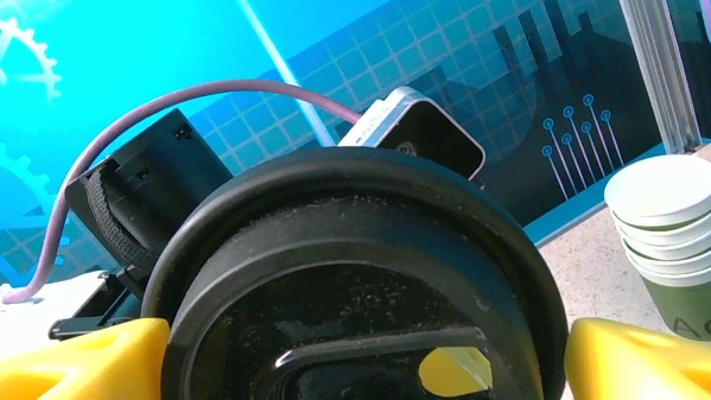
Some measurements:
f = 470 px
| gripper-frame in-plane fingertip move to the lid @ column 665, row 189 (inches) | right 10.4, down 4.8 |
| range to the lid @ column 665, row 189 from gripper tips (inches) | 16.1 |
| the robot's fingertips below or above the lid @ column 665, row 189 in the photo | below |
